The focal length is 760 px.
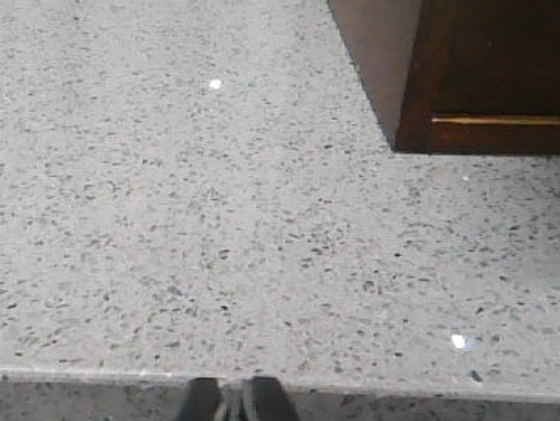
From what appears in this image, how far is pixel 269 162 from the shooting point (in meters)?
0.266

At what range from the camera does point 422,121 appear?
0.273 meters

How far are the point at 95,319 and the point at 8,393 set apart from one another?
1.10 inches

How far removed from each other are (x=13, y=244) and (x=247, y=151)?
89mm

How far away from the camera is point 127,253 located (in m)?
0.220

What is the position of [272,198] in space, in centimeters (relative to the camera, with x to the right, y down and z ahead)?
(-0.3, -0.4, 24.8)

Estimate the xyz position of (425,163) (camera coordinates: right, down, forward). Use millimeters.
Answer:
(51, -16, 271)

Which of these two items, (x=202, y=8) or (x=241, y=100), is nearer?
(x=241, y=100)

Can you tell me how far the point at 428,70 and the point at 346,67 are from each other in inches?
3.03

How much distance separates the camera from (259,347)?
0.193 metres

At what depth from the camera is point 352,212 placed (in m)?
0.245

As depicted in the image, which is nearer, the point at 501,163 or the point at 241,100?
the point at 501,163

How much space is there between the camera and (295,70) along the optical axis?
1.082 feet

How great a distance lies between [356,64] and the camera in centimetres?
33.3

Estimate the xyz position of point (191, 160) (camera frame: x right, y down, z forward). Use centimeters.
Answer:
(-3.1, -1.7, 26.3)

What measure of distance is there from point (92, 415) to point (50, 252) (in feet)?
0.175

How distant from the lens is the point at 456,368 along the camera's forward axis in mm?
193

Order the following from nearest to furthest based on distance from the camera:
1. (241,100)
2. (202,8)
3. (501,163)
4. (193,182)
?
(193,182) → (501,163) → (241,100) → (202,8)

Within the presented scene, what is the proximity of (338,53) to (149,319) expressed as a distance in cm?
19.0

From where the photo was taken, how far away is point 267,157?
269 mm

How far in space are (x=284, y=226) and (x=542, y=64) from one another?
0.108 m

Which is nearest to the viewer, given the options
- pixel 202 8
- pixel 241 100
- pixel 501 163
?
pixel 501 163
